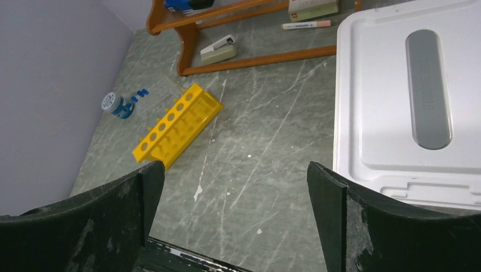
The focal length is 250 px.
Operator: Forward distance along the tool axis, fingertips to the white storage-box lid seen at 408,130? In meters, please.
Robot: About 0.113 m, forward only.
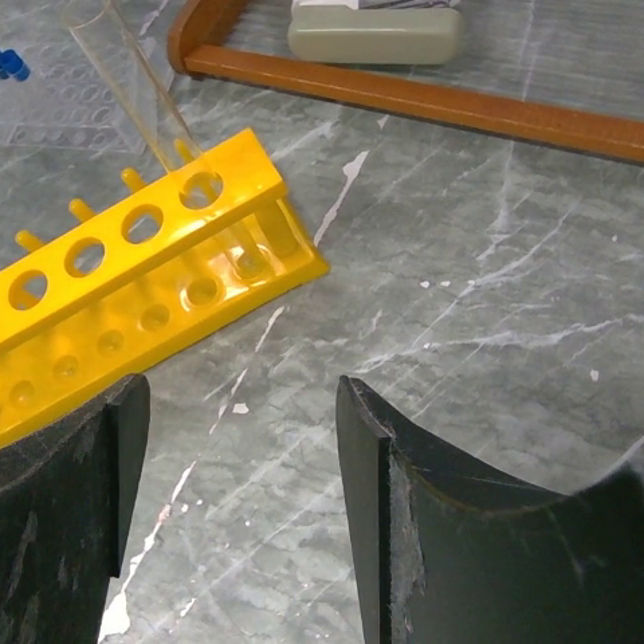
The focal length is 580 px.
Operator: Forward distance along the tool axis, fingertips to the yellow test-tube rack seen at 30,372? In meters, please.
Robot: About 0.121 m, forward only.
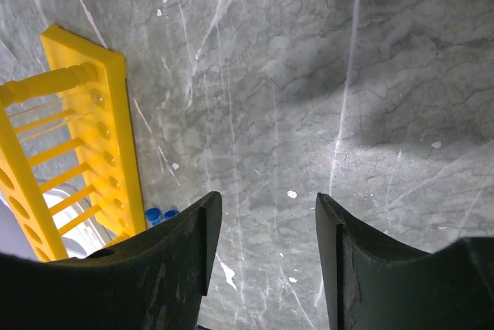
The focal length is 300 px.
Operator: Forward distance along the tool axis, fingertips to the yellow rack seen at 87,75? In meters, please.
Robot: About 0.108 m, forward only.
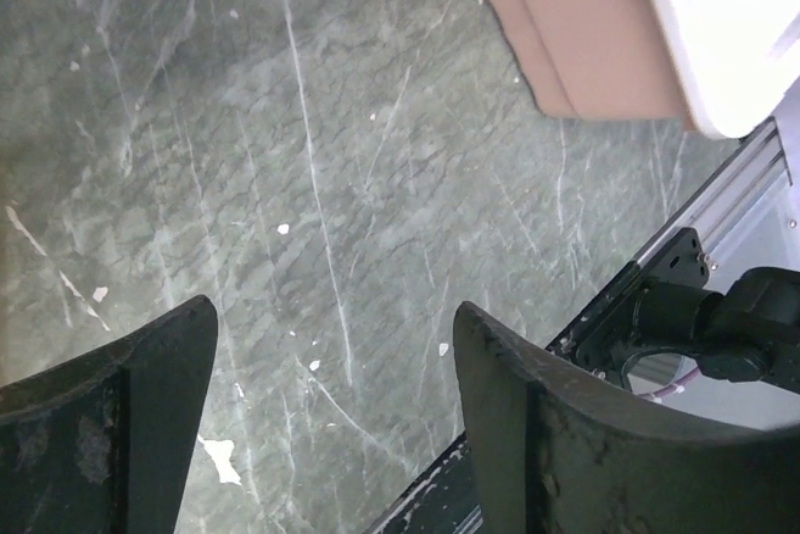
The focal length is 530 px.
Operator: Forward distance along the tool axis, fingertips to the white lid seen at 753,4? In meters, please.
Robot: About 0.205 m, forward only.
